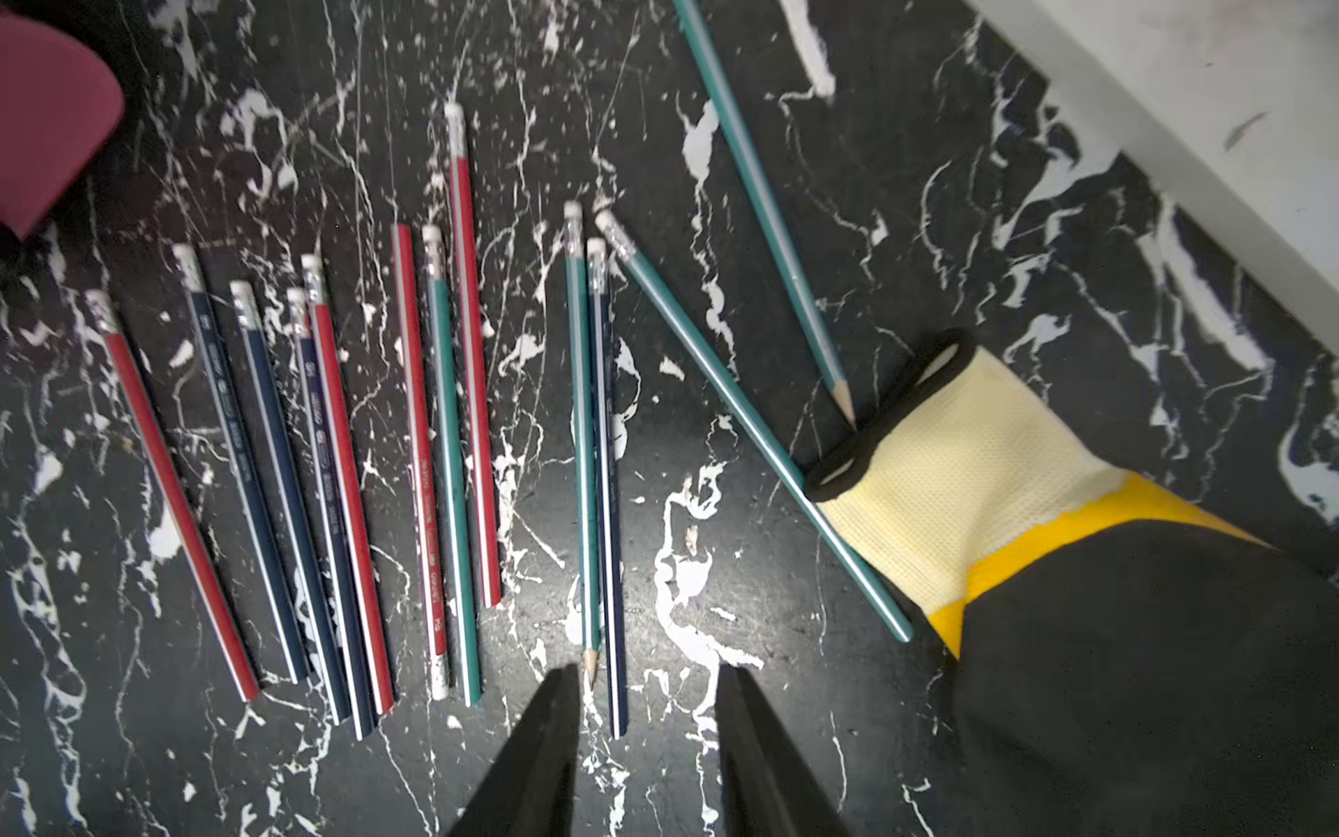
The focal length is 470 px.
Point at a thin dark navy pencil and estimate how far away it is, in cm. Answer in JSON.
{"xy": [202, 312], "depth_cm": 20.5}
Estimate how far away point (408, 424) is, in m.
0.20
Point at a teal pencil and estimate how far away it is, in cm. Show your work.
Pixel: (439, 294)
Endpoints: (432, 225), (471, 705)
Span in pixels = √((471 − 432)² + (705 − 225)²) = 482 px
Actual span ≈ 18.9 cm
Depth = focal length × actual span ÷ span in pixels = 470 × 18.9 ÷ 482 = 18.4 cm
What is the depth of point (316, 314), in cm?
19.6
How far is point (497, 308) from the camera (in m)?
0.19
